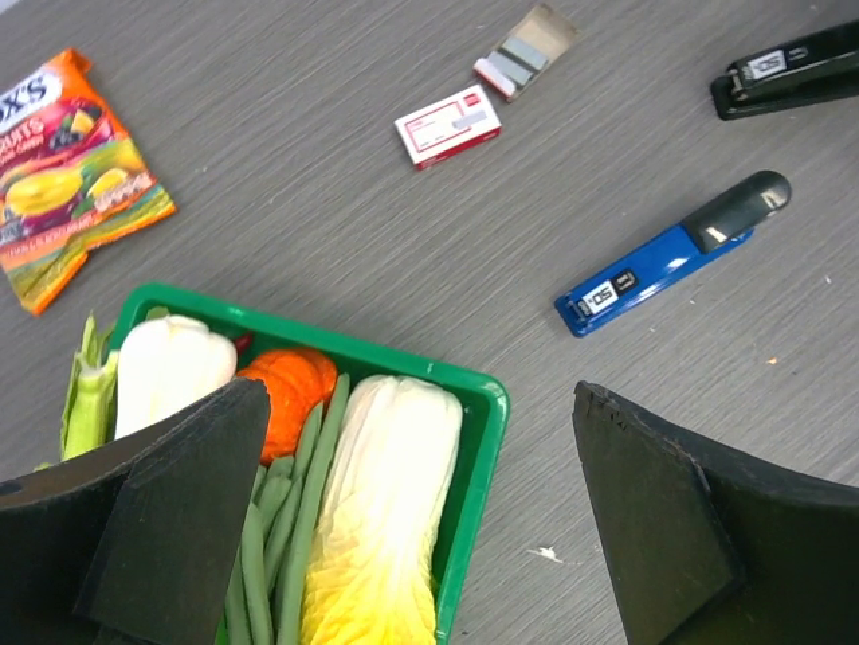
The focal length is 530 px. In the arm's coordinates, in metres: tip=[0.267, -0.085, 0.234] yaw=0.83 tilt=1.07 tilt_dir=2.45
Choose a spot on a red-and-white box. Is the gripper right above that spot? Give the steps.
Red-and-white box: at (461, 121)
Going straight down, the gripper lands at: (444, 408)
Offset right in the picture ~ 0.011 m
Offset up in the picture ~ 0.208 m
Picture right, in the arm's axes = (cos(yaw), sin(yaw)) = (cos(0.83), sin(0.83)) = (0.675, 0.738)
Picture up, in the arm's axes = (-sin(yaw), cos(yaw)) = (-0.738, 0.675)
Move = offset right * picture right + offset up * picture up = 0.011 * (0.675, 0.738) + 0.208 * (-0.738, 0.675) = (-0.146, 0.149) m
Goal = tip + move = (0.267, -0.085) + (-0.146, 0.149) = (0.121, 0.064) m
Distance to move = sqrt((-0.146)**2 + 0.149**2) = 0.209 m
Lined up (within 0.02 m)? 0.209 >= 0.02, so no
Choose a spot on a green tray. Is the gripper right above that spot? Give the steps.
Green tray: at (485, 397)
Going straight down, the gripper lands at: (444, 408)
Offset right in the picture ~ 0.024 m
Offset up in the picture ~ 0.007 m
Picture right, in the arm's axes = (cos(yaw), sin(yaw)) = (cos(0.83), sin(0.83)) = (0.675, 0.738)
Picture up, in the arm's axes = (-sin(yaw), cos(yaw)) = (-0.738, 0.675)
Move = offset right * picture right + offset up * picture up = 0.024 * (0.675, 0.738) + 0.007 * (-0.738, 0.675) = (0.011, 0.022) m
Goal = tip + move = (0.267, -0.085) + (0.011, 0.022) = (0.278, -0.063) m
Distance to move = sqrt(0.011**2 + 0.022**2) = 0.025 m
Lined up (within 0.02 m)? 0.025 >= 0.02, so no
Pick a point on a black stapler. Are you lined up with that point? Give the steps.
Black stapler: at (810, 70)
Going straight down, the gripper lands at: (444, 408)
Offset right in the picture ~ 0.242 m
Offset up in the picture ~ 0.220 m
Picture right, in the arm's axes = (cos(yaw), sin(yaw)) = (cos(0.83), sin(0.83)) = (0.675, 0.738)
Picture up, in the arm's axes = (-sin(yaw), cos(yaw)) = (-0.738, 0.675)
Move = offset right * picture right + offset up * picture up = 0.242 * (0.675, 0.738) + 0.220 * (-0.738, 0.675) = (0.001, 0.327) m
Goal = tip + move = (0.267, -0.085) + (0.001, 0.327) = (0.268, 0.242) m
Distance to move = sqrt(0.001**2 + 0.327**2) = 0.327 m
Lined up (within 0.02 m)? 0.327 >= 0.02, so no
